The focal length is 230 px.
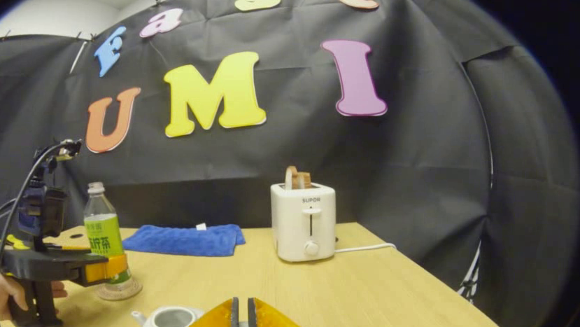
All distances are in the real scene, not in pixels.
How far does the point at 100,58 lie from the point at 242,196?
47.70 inches

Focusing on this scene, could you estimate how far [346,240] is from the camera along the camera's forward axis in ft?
1.839

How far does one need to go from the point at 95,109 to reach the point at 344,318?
4.056 ft

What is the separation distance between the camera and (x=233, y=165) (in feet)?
2.249

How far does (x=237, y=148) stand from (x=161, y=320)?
1.967ft

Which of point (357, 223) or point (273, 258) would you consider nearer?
point (273, 258)

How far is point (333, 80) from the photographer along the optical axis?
25.59 inches

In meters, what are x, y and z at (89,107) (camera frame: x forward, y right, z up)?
(0.731, -0.936, 0.385)

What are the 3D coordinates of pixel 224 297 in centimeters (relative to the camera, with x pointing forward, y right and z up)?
(28.3, -9.8, -24.0)

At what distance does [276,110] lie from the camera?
68.6 centimetres

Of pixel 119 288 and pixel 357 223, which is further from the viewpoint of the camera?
pixel 357 223

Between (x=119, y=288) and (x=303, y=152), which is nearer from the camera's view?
(x=119, y=288)

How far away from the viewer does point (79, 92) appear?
0.745 m

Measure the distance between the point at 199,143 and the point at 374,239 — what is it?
639 millimetres

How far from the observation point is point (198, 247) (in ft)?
1.615

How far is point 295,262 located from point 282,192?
0.580 ft

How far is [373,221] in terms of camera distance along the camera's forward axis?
2.235 feet

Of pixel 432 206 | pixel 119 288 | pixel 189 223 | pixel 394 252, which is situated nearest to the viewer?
pixel 119 288

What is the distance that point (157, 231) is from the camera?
0.574 m

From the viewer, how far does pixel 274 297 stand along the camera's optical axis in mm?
292

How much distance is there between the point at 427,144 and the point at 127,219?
1.117 m

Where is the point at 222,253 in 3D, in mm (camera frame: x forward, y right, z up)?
(471, -158, -242)

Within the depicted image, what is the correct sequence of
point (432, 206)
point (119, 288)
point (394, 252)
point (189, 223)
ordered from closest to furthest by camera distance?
point (119, 288)
point (394, 252)
point (432, 206)
point (189, 223)
